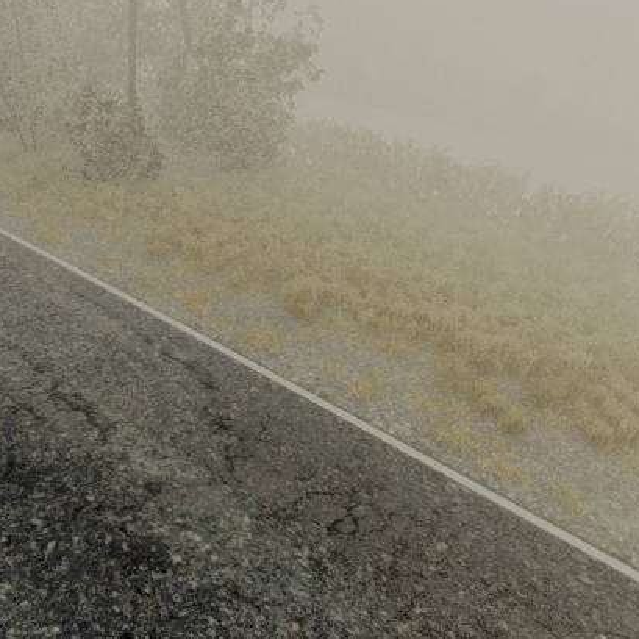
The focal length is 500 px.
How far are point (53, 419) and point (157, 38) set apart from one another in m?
18.4

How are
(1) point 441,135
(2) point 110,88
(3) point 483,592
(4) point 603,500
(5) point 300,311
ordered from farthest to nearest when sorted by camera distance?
(1) point 441,135, (2) point 110,88, (5) point 300,311, (4) point 603,500, (3) point 483,592

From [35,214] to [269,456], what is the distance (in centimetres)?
1011

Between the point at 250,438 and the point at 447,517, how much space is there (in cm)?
257

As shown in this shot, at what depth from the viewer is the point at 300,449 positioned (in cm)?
630

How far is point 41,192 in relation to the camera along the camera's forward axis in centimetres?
1408

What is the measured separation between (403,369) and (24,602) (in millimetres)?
6267

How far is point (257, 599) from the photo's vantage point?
175 inches

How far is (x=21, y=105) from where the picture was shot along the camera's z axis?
1625 centimetres

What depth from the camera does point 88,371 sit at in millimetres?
7031

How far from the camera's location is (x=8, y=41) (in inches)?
669

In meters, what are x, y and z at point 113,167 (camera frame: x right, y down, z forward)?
(-6.43, -4.69, 15.87)

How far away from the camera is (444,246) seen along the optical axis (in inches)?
557

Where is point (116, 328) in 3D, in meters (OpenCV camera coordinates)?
(-3.31, 0.17, 8.17)

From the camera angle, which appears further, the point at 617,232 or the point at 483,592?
the point at 617,232

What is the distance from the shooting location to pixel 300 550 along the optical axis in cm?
495

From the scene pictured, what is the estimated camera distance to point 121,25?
20.9 metres

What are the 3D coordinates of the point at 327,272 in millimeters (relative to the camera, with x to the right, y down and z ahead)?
(183, -1061, 11696)

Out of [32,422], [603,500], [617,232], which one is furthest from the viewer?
[617,232]

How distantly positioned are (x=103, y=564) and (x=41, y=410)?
2.50 m

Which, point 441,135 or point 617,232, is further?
point 441,135

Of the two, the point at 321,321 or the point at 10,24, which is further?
the point at 10,24
